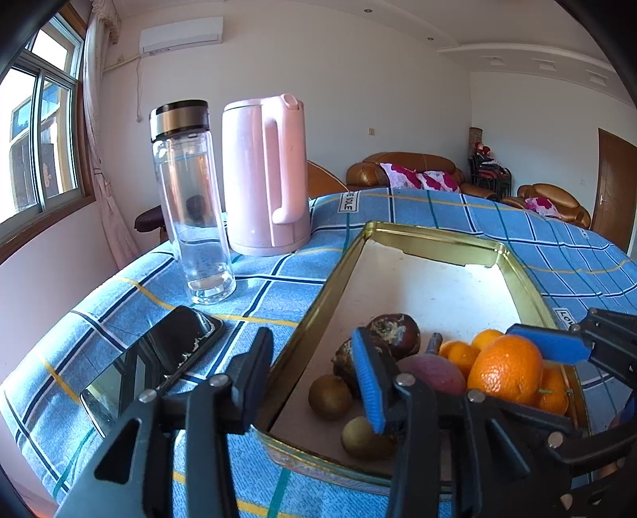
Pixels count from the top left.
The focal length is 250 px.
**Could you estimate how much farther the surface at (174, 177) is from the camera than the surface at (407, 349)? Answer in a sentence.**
Measured from the camera, the surface at (174, 177) sits behind the surface at (407, 349) by 4.7 cm.

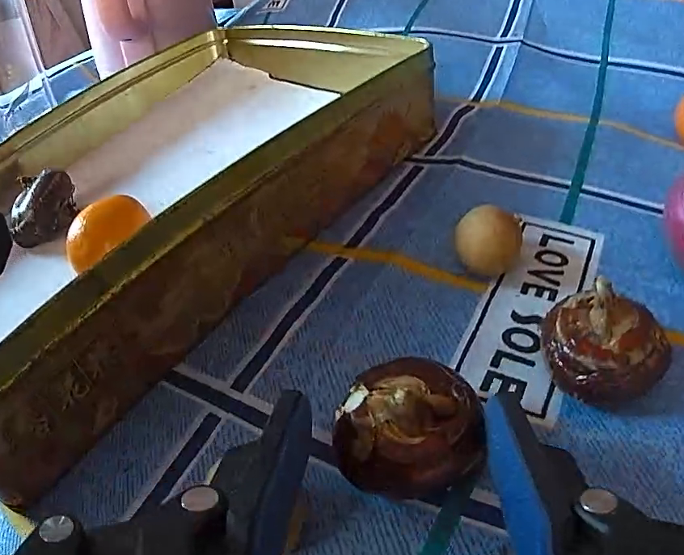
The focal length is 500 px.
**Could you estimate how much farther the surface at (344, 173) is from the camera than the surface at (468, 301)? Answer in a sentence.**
Measured from the camera, the surface at (344, 173) sits behind the surface at (468, 301) by 4.2 cm.

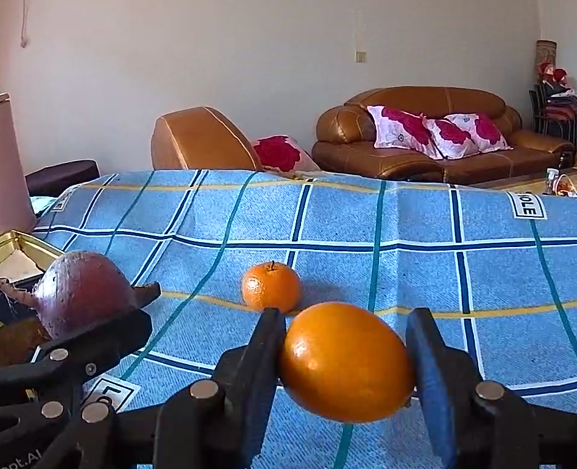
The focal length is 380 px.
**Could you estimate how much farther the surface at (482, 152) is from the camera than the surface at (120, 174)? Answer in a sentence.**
Measured from the camera, the surface at (482, 152) sits behind the surface at (120, 174) by 191.0 cm.

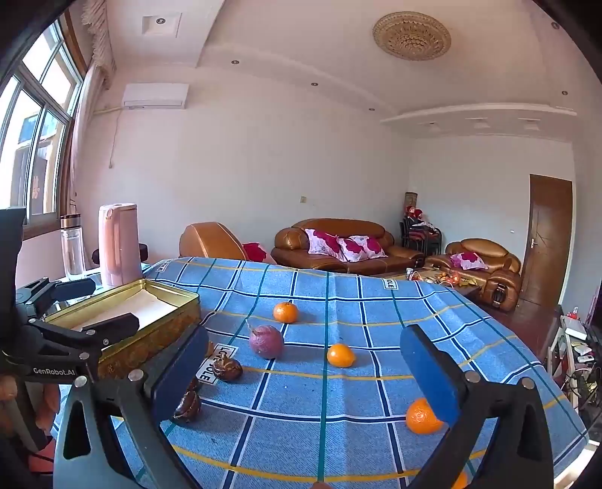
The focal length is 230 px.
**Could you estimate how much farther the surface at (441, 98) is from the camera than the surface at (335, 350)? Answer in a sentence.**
Measured from the camera, the surface at (441, 98) sits behind the surface at (335, 350) by 207.1 cm.

